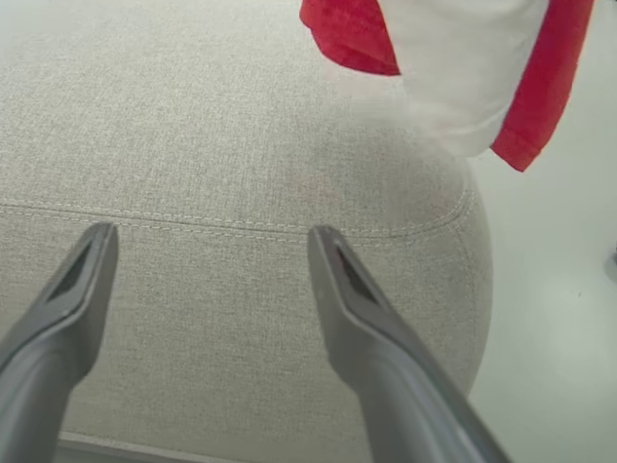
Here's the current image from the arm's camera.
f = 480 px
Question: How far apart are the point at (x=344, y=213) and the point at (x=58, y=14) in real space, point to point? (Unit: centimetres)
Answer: 42.9 cm.

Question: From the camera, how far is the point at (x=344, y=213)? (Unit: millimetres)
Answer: 292 mm.

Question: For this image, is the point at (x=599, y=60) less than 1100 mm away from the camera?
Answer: No.

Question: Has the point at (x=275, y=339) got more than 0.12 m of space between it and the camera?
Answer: Yes.

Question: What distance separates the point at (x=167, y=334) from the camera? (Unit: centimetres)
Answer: 28.5 cm.

